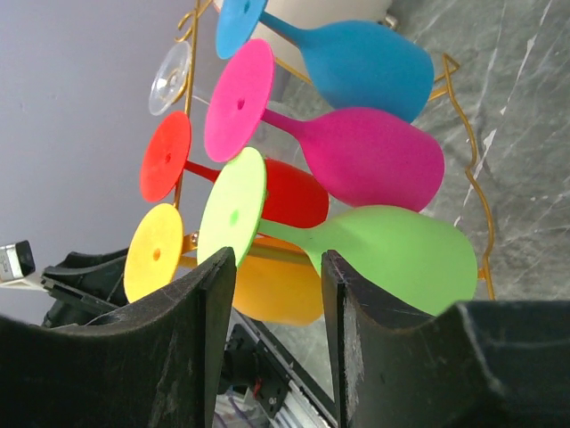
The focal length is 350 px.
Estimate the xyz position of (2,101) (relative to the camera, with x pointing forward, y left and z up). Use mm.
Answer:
(572, 478, 182)

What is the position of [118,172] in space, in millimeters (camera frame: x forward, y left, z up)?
(700, 348, 78)

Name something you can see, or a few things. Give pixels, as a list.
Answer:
- red glass [285, 192]
- green glass [392, 254]
- yellow glass [156, 250]
- pink glass [365, 156]
- blue glass [356, 62]

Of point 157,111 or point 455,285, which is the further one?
point 157,111

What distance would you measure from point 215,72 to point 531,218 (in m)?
0.639

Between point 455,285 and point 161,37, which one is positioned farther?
point 161,37

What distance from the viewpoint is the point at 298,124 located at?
235 millimetres

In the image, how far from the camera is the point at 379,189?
257mm

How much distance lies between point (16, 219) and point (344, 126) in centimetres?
66.7

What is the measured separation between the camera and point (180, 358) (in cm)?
8.4

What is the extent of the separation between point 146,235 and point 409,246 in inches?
7.38

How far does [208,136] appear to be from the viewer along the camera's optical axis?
0.741 ft

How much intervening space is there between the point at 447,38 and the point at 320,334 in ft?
1.593

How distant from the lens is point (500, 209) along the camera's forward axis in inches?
15.60

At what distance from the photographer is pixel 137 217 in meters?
0.748

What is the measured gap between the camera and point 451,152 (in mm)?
457

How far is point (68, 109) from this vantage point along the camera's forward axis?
62.4cm

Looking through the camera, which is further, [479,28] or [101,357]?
[479,28]
